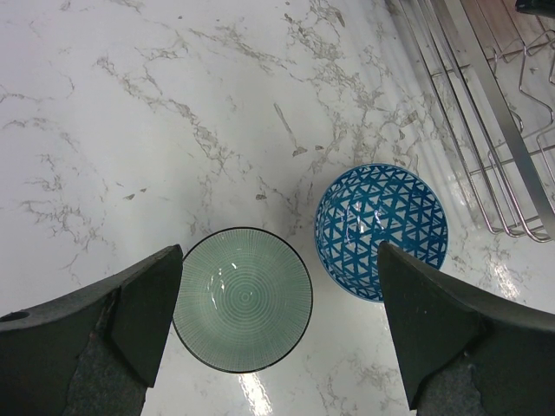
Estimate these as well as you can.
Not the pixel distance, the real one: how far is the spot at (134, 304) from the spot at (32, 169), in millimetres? A string stretched from the spot at (134, 304) to the spot at (32, 169) would measure 302 millimetres.
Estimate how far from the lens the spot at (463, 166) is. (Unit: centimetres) The spot at (463, 166) appears at a camera distance of 36.5 centimetres.
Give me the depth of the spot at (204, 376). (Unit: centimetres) Along the camera's viewing axis, the spot at (204, 376) is 31.1 centimetres out.
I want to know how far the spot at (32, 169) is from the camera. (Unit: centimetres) From the viewpoint of this photo, the spot at (32, 169) is 32.3 centimetres away.
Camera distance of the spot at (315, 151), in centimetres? The camera is separated from the spot at (315, 151) by 35.2 centimetres.
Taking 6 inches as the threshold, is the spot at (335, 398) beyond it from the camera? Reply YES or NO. YES
